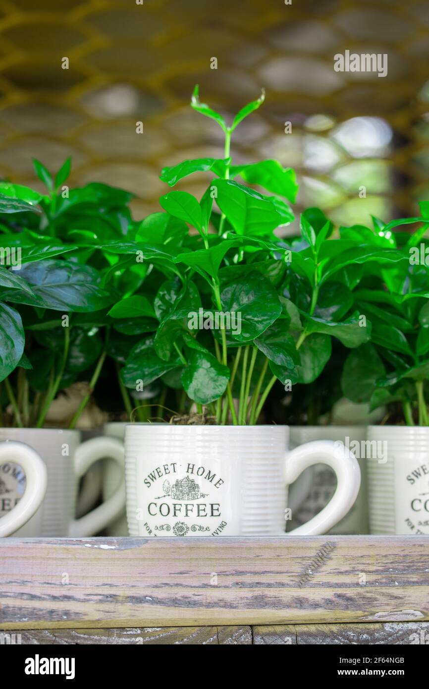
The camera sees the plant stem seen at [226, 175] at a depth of 57 centimetres.
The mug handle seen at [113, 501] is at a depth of 63 centimetres.
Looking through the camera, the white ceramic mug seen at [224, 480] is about 55 centimetres away.
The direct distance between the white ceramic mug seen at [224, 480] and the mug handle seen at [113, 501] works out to 11 centimetres.
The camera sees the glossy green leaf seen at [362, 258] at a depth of 55 centimetres.
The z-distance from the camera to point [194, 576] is 51 centimetres.
